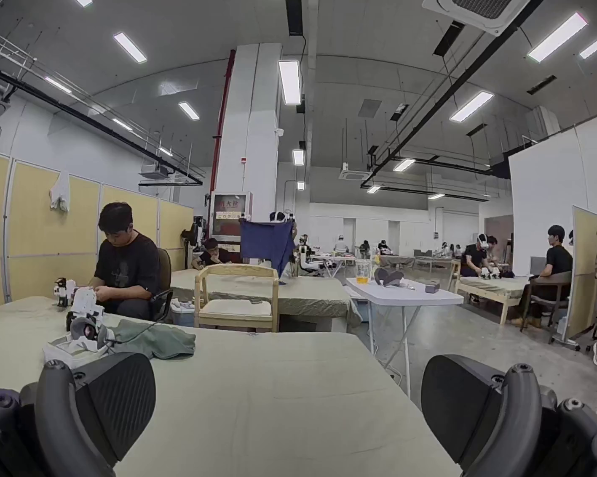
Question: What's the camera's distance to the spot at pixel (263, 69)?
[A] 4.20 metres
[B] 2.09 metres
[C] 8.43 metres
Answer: A

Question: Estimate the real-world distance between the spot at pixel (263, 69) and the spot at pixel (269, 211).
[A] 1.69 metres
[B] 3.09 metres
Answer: B

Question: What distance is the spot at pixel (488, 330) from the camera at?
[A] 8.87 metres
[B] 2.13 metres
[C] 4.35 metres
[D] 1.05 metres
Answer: B

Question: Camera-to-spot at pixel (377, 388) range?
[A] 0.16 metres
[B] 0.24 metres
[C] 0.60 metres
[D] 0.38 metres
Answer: C

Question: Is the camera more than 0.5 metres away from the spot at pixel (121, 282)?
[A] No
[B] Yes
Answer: B

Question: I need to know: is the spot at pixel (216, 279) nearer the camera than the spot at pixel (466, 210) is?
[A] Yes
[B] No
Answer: A

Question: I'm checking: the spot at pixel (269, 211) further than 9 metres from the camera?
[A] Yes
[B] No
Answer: B

